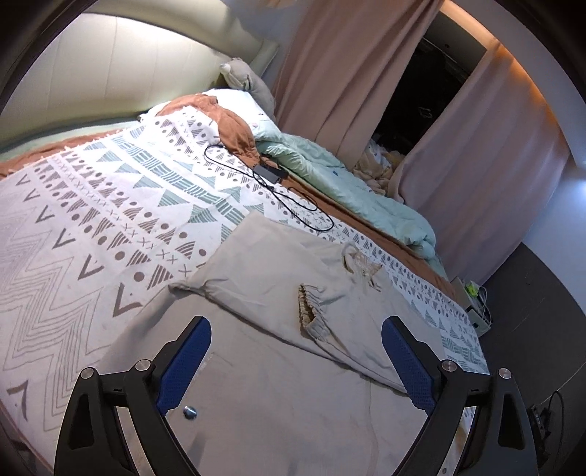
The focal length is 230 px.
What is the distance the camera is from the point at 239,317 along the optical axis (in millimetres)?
292

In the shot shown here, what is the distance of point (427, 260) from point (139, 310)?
130.8cm

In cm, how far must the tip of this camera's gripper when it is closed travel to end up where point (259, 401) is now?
15.9

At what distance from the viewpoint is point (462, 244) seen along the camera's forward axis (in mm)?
1359

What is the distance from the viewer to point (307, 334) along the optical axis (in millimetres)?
334

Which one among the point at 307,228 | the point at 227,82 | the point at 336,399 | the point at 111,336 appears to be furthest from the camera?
the point at 227,82

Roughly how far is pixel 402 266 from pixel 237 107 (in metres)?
0.933

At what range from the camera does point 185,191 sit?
1.456 feet

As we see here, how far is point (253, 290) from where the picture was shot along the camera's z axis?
338mm

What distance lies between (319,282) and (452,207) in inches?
56.75

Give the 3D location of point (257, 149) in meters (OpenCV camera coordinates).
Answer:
(-0.166, -0.463, 0.910)

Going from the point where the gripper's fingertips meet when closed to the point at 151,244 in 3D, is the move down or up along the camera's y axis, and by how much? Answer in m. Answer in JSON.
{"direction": "up", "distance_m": 0.049}

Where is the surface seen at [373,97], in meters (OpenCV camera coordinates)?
(0.474, -0.940, 1.045)

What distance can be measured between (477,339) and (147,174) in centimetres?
138.6

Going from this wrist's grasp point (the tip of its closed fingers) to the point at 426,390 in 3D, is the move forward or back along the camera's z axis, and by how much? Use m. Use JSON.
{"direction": "back", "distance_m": 0.073}

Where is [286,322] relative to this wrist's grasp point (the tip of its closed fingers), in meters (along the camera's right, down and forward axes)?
(-0.013, 0.068, 0.199)

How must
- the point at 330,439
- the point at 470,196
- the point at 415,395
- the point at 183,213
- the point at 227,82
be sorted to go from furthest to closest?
the point at 470,196 > the point at 227,82 > the point at 183,213 > the point at 330,439 > the point at 415,395

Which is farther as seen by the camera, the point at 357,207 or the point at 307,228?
the point at 357,207

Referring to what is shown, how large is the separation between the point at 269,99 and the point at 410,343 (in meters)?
1.402

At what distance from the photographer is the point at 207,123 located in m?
0.618

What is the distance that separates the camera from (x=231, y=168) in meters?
0.633

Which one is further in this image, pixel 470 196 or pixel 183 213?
pixel 470 196

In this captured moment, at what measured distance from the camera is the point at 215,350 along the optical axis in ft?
0.762

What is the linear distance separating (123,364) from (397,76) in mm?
1624

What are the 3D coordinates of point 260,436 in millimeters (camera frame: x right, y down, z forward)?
(-37, 193, 178)

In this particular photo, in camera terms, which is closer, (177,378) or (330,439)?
(177,378)

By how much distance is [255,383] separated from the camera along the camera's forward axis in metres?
0.227
